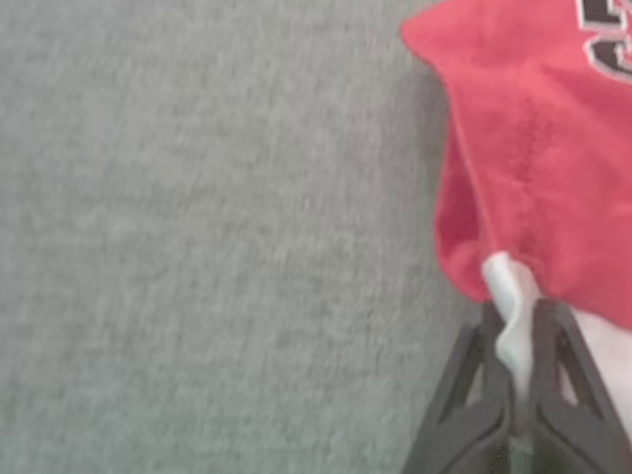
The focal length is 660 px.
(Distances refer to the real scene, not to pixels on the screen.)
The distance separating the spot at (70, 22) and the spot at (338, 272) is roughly 8.4 cm.
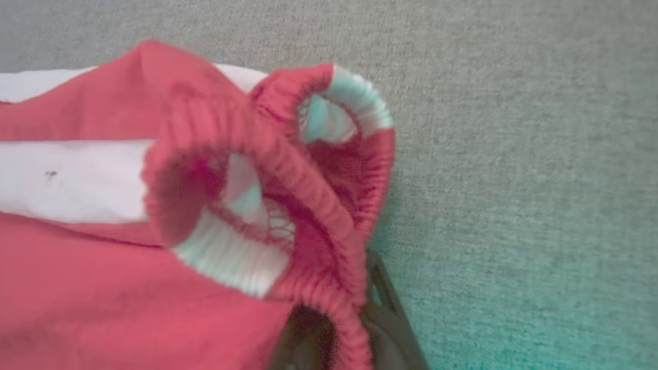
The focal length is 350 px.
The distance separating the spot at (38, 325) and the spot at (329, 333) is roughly 10.8 cm.
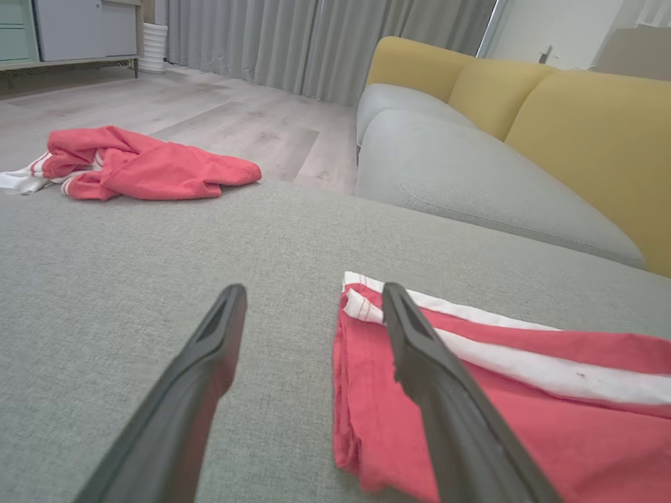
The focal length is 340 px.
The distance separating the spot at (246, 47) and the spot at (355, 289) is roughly 393.3 cm.
